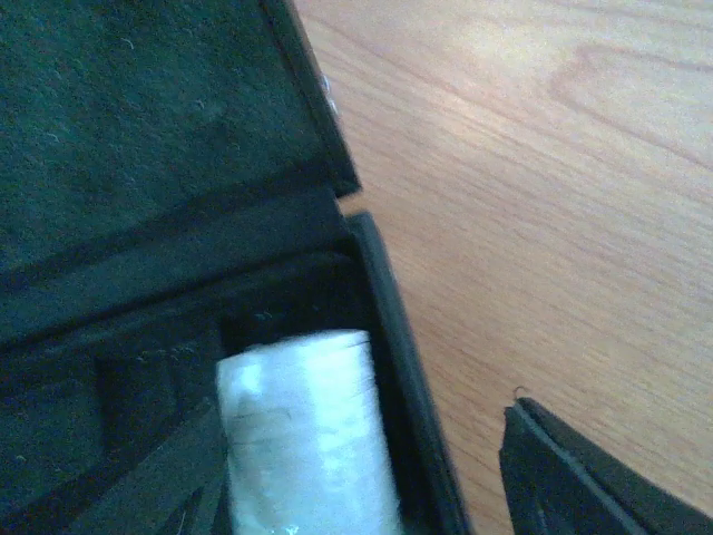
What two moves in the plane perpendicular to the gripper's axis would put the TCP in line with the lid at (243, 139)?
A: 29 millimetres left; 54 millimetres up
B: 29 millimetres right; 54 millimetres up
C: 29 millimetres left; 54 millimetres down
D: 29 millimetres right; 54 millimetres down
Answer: A
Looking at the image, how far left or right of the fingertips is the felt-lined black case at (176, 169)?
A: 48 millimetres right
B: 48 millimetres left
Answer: B
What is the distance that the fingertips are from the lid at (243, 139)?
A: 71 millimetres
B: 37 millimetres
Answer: A
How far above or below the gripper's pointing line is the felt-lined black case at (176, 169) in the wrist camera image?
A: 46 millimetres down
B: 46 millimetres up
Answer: B
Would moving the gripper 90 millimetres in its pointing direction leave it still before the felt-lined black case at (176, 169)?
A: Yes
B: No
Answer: B
